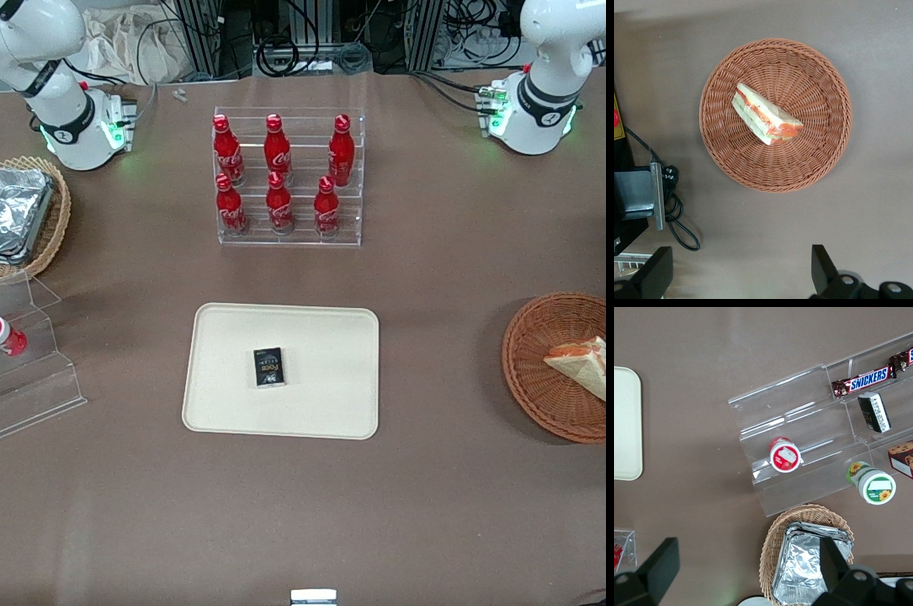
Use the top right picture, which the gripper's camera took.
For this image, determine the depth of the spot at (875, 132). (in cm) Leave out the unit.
49.5
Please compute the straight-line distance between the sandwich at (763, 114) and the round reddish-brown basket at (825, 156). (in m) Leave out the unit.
0.156
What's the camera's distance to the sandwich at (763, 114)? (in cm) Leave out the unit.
41.8
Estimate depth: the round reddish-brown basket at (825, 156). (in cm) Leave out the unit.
48.0
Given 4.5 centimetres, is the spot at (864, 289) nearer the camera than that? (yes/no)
no
